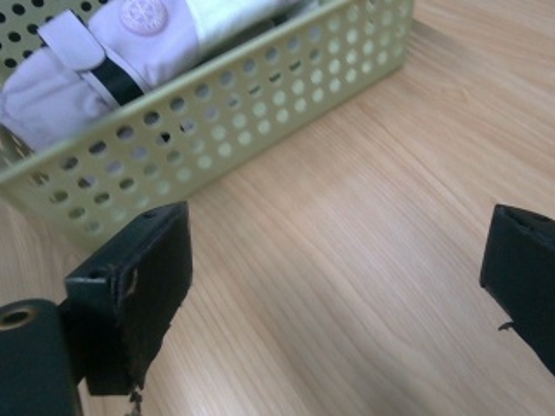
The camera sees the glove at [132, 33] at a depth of 10 inches.
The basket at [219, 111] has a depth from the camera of 9 inches.
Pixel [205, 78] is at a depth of 8 inches.
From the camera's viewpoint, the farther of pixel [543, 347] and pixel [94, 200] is pixel [94, 200].
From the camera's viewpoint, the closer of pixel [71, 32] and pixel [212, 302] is pixel [212, 302].
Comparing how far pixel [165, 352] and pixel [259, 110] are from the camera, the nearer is pixel [165, 352].
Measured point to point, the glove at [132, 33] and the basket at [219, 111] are 4 inches apart.
